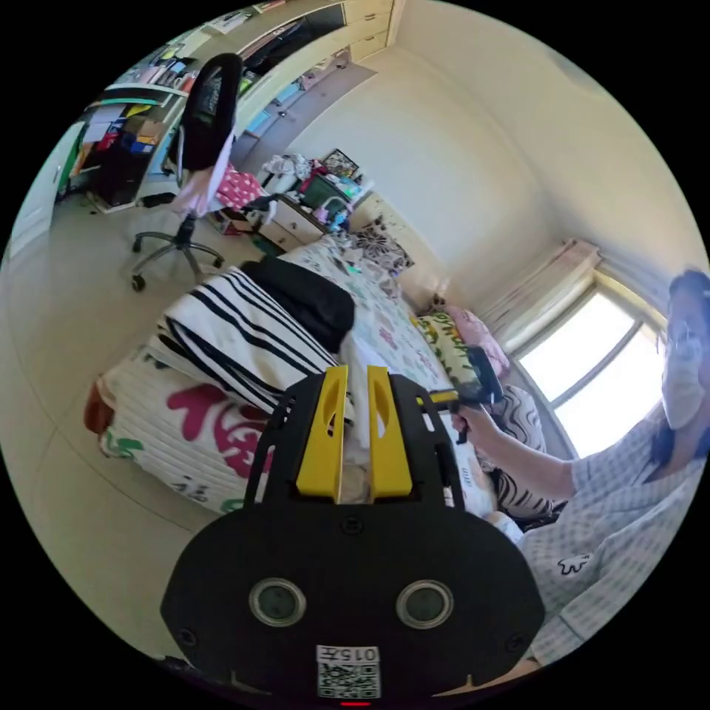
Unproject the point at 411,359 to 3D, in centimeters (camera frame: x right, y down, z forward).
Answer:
(26.7, -1.7, 99.6)

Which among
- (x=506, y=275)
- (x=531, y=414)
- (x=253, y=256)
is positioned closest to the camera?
(x=531, y=414)

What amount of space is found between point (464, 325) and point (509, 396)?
29.53 inches

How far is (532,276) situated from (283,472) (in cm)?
279.1

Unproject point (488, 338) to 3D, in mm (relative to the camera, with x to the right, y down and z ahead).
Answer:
(1128, -207, 1571)

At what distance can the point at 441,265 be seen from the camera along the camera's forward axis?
2071 millimetres

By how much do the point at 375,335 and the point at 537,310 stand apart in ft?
6.347

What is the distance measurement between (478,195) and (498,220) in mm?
365

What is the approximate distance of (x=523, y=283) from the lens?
1798 mm

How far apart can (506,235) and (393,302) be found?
5.761ft

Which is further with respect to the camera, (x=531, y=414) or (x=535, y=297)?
(x=535, y=297)

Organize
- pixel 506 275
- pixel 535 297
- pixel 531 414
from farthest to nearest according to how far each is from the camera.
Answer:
pixel 506 275, pixel 535 297, pixel 531 414

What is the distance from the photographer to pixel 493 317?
1.982m

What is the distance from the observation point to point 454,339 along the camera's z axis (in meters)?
1.646

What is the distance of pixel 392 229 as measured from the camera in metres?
1.819

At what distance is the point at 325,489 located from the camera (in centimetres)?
6.0

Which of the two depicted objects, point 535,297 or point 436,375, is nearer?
point 436,375

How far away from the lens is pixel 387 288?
160.9 cm

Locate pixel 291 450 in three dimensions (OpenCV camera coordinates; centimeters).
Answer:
(-2.4, 3.3, 7.1)

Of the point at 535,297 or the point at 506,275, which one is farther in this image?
the point at 506,275

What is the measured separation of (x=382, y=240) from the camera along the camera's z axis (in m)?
1.656

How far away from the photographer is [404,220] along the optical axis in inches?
71.49

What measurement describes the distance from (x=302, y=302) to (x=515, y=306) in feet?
7.718
